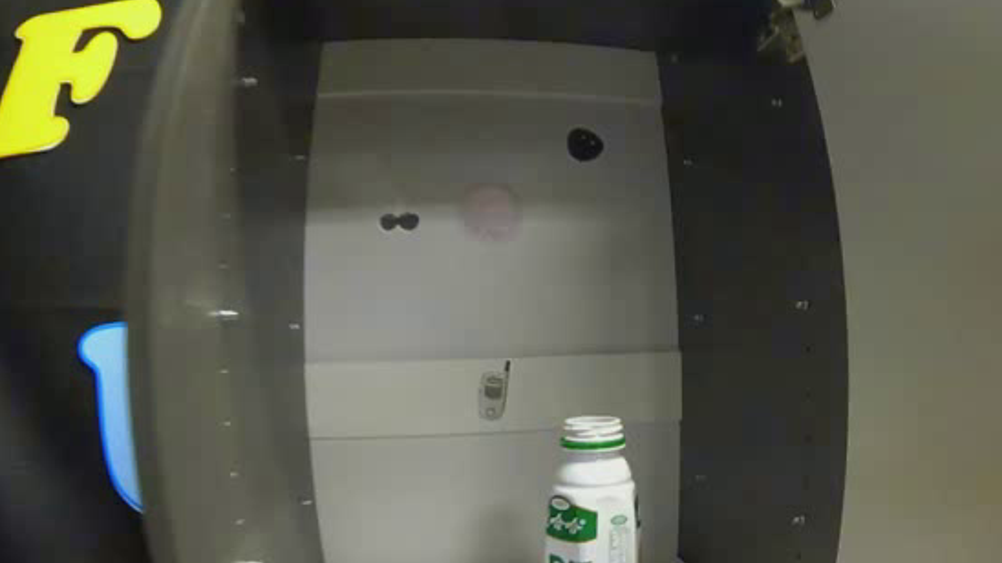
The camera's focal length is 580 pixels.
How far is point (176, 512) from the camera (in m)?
0.215
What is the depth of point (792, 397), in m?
0.378
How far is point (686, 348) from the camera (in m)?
0.553
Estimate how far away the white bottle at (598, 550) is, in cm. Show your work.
Actual size ~ 5.6 cm
Opposite edges: (545, 550), (637, 550)
Size in the image = 637 - 545 = 92 px
Depth = focal length * actual size / size in the image = 580 * 5.6 / 92 = 35.3 cm
